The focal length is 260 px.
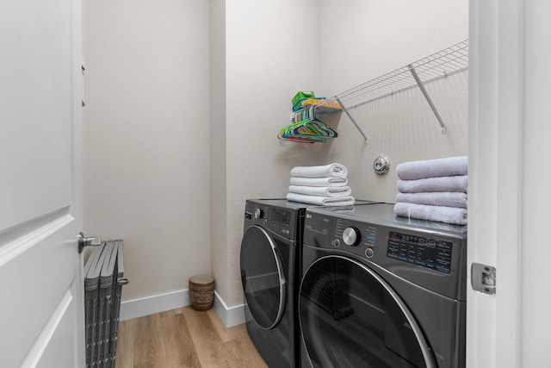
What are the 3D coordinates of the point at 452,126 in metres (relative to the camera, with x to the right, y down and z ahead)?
(0.82, -0.27, 1.23)

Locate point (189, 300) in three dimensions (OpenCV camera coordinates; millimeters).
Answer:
(-678, 920, 2088)

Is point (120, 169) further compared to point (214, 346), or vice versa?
point (120, 169)

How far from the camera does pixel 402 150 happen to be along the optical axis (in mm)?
1461

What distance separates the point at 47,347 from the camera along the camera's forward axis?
51 centimetres

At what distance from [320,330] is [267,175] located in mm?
1129

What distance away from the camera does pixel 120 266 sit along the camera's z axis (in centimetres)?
131

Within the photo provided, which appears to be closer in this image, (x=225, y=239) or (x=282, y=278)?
(x=282, y=278)

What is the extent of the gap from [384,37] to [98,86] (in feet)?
6.19

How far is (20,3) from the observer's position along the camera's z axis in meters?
0.41

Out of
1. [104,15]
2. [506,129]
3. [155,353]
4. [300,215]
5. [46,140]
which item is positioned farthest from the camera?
[104,15]

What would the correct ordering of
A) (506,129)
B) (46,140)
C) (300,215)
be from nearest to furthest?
1. (506,129)
2. (46,140)
3. (300,215)

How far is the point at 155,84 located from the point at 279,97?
943 millimetres

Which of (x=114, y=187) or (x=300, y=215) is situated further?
(x=114, y=187)

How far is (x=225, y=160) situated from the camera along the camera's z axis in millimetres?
1825

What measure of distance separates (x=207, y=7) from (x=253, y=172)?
145 centimetres

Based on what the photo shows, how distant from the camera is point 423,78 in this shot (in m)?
1.35

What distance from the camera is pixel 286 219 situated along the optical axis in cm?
131

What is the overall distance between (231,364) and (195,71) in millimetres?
2047

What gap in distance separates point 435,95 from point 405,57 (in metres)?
0.30

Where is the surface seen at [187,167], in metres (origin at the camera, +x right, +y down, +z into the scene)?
(-0.70, -0.13, 2.10)

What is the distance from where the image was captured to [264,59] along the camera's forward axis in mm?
1937

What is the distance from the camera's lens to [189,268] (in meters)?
2.10
